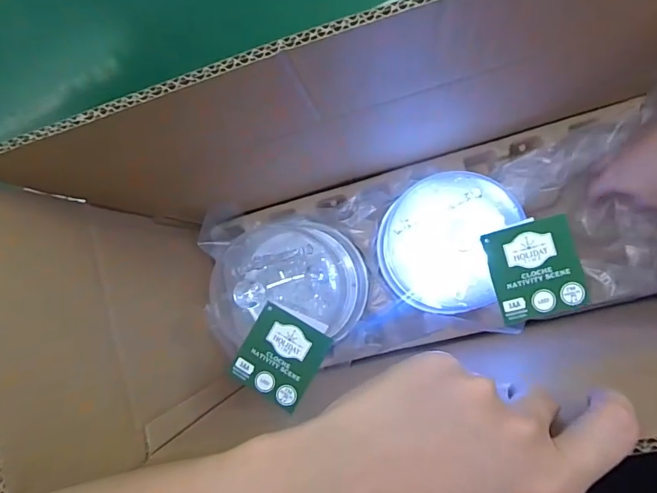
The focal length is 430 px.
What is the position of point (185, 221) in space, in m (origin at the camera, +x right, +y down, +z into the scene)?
(-0.152, -0.026, 0.456)

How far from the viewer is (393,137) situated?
0.54m

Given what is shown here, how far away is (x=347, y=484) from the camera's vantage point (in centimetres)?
15.0

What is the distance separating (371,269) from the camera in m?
0.51

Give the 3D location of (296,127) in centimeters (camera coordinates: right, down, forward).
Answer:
(-3.8, -14.0, 50.8)

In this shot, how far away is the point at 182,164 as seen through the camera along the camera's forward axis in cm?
43.2

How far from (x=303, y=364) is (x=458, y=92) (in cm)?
36.2

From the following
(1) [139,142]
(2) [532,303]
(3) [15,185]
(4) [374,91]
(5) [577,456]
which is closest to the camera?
(5) [577,456]

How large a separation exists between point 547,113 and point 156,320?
45.9cm

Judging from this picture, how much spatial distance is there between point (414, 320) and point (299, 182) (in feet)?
0.71

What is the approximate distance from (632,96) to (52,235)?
1.726 feet

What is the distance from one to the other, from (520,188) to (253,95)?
1.000 ft

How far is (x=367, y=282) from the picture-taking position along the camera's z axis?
513 millimetres

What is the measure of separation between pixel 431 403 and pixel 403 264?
34.5cm

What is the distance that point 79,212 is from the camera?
33.0 centimetres

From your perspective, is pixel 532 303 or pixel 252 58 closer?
pixel 252 58

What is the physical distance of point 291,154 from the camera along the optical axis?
0.52 metres

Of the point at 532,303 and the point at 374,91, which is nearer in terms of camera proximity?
the point at 532,303

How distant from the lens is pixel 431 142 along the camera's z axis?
0.54 m

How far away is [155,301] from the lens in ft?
1.33

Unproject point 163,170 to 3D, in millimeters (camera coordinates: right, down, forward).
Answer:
(-158, -73, 415)

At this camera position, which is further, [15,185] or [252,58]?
[15,185]

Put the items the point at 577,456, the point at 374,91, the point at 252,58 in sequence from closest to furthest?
the point at 577,456, the point at 252,58, the point at 374,91
